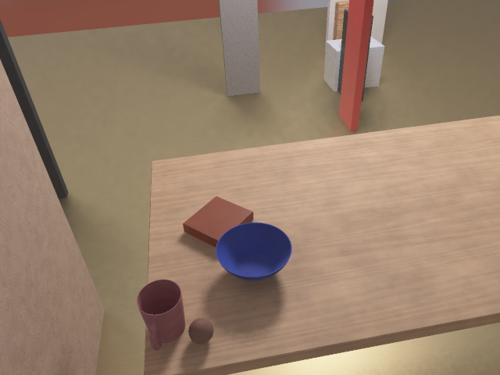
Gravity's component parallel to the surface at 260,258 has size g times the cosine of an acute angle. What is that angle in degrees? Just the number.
89
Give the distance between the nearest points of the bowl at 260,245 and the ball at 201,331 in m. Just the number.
0.09
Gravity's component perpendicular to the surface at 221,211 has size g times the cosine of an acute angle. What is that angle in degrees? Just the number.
0
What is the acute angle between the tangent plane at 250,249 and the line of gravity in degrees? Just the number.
44
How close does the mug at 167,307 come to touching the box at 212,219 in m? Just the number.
0.17
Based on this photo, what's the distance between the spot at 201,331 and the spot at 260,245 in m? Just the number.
0.24
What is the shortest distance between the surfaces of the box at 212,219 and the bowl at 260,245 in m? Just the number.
0.03
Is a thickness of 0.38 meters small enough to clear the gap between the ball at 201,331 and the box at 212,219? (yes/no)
No
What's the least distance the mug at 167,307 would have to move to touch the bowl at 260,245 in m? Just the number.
0.10
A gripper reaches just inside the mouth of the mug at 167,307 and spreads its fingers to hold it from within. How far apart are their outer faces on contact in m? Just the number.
0.07
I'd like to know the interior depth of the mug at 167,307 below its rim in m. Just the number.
0.08
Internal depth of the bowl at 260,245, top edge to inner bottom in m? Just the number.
0.05
